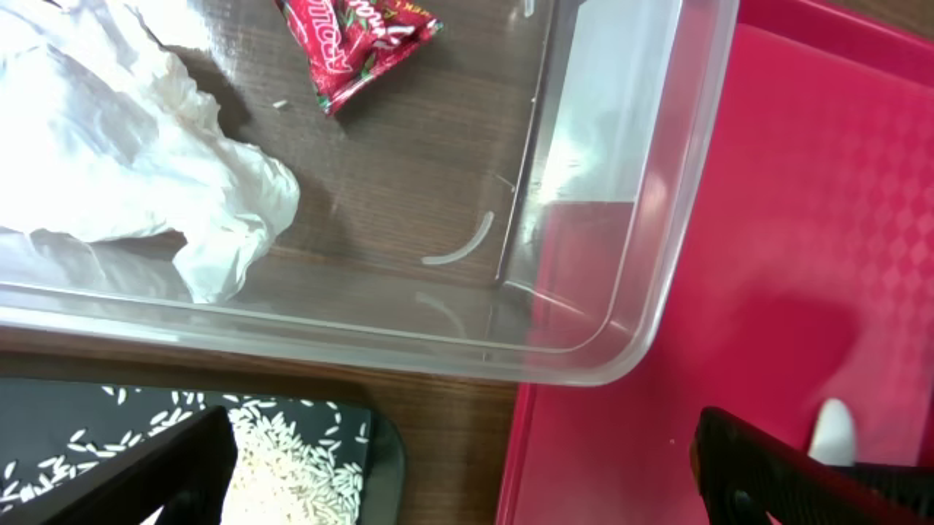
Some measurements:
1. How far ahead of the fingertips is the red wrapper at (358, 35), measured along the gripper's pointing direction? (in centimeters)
In the pointing direction, the distance still to close between the jaws and the red wrapper at (358, 35) is 11.8 cm.
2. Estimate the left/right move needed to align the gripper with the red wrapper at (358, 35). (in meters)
The lateral move that lines the hand up with the red wrapper at (358, 35) is 0.039 m to the left.
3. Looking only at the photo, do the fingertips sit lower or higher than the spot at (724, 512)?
In the photo, the fingertips appear higher than the spot at (724, 512).
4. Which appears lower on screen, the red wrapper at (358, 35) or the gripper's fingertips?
In the picture, the gripper's fingertips appear lower than the red wrapper at (358, 35).
